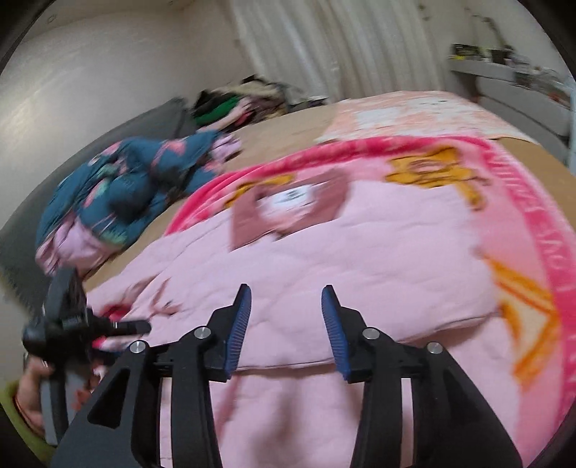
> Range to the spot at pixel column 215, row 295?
Roughly 29.8 centimeters
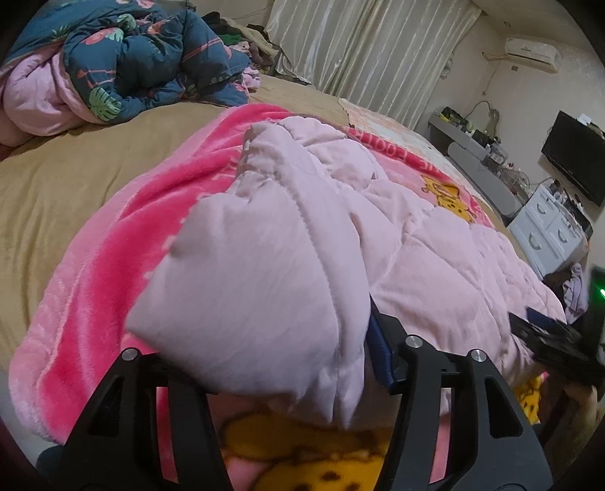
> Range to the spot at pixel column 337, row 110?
Roughly 105.8 centimeters
